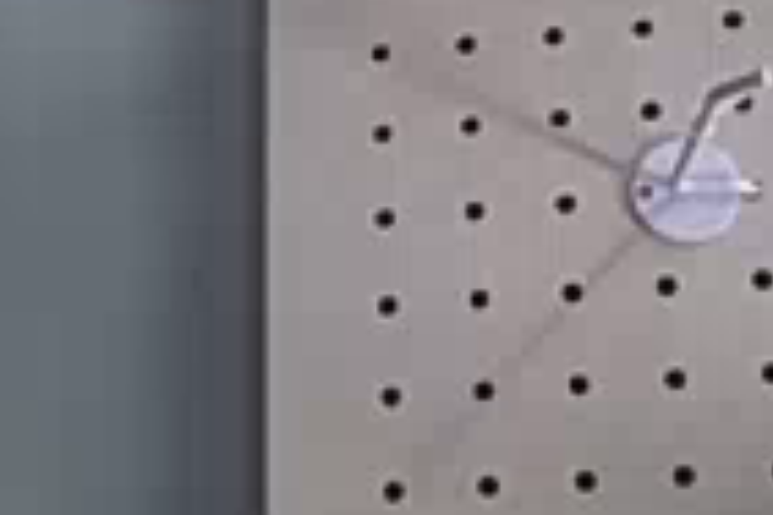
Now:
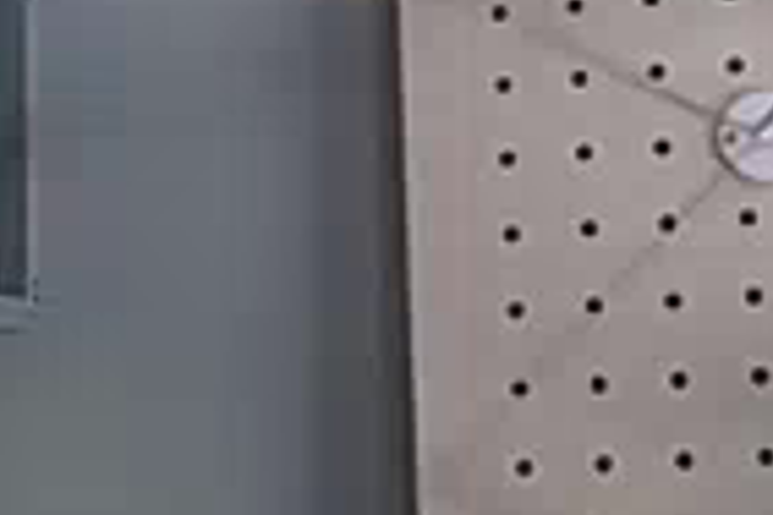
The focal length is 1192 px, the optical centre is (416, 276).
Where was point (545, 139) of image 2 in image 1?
[430, 196]
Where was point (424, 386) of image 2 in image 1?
[279, 488]
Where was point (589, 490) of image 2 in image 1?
out of view
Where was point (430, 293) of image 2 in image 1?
[290, 375]
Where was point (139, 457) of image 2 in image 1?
out of view
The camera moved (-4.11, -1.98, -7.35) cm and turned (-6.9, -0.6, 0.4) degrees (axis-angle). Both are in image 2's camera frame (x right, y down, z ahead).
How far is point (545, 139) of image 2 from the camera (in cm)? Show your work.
In image 1: (430, 196)
Lens distortion: small
Corrected for the turn = (430, 196) rotated by (6.9, 0.6, -0.4) degrees = (442, 50)
Disparity in x = 442 - 545 = -103 px
Pixels from centre = 442 - 416 = 26 px
Depth = (focal length * move right - pixels from centre * move ahead) / disparity = (1192 * (-4.11) - 26 * (-7.35)) / (-103) = (-4899.12 - (-191.1)) / (-103) = -4708.02 / (-103) = 45.7 cm
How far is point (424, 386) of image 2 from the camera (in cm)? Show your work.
In image 1: (279, 488)
Lens distortion: small
Corrected for the turn = (279, 488) rotated by (6.9, 0.6, -0.4) degrees = (294, 343)
Disparity in x = 294 - 424 = -130 px
Pixels from centre = 294 - 416 = -122 px
Depth = (focal length * move right - pixels from centre * move ahead) / disparity = (1192 * (-4.11) - (-122) * (-7.35)) / (-130) = (-4899.12 - 896.7) / (-130) = -5795.82 / (-130) = 44.6 cm
